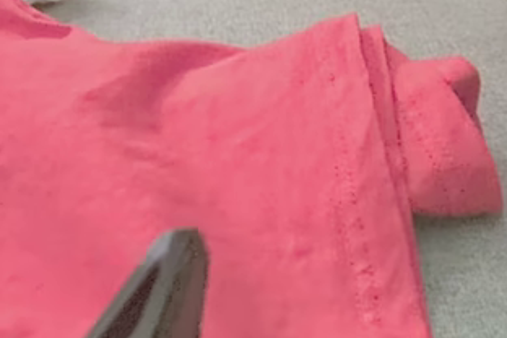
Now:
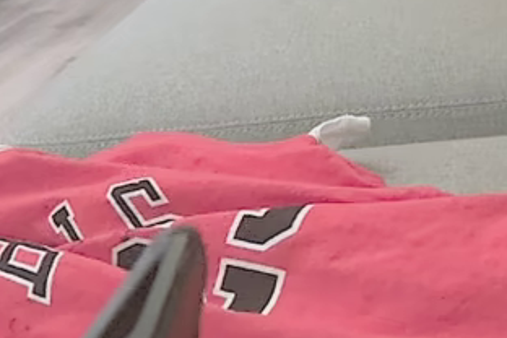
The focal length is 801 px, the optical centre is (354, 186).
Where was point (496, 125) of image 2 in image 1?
out of view
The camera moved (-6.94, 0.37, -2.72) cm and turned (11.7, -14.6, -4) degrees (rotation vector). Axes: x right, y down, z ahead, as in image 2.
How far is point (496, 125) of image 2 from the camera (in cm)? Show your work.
Match in image 1: out of view, so can't triangulate
Depth ≈ 64.5 cm
